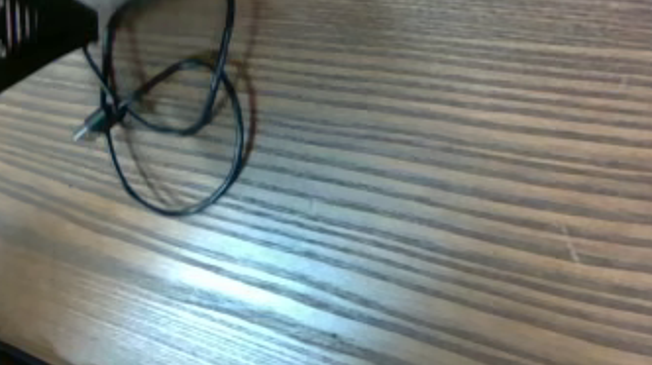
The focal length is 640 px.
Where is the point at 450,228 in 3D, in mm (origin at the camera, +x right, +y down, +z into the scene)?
(48, 18, 262)

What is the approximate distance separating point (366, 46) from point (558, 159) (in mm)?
83

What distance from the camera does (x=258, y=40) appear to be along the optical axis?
0.917 ft

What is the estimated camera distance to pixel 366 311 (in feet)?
0.946

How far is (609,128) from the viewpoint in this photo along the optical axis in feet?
0.753

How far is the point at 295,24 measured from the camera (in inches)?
10.64

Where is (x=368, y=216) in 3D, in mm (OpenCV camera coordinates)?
(17, 15, 277)

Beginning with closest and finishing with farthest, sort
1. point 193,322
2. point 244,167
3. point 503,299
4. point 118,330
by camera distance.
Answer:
point 503,299, point 244,167, point 193,322, point 118,330

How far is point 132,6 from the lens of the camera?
0.307 metres

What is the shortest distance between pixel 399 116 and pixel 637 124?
8.1 centimetres

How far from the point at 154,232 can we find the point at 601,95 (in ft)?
0.724

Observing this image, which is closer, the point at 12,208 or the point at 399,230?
the point at 399,230

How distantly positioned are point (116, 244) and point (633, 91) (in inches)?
10.27

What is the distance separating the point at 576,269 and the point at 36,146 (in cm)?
29.4

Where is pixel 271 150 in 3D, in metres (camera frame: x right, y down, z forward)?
(-0.025, -0.015, 0.290)

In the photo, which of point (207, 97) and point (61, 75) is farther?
point (61, 75)

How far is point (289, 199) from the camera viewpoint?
29.2 cm

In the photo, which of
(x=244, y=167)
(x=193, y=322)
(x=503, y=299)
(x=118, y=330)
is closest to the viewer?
(x=503, y=299)

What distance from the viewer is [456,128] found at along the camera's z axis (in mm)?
252

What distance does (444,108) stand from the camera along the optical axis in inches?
9.91

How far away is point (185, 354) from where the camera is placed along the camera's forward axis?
346 millimetres

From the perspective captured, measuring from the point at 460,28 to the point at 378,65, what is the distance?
0.113 ft

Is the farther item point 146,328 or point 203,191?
point 146,328
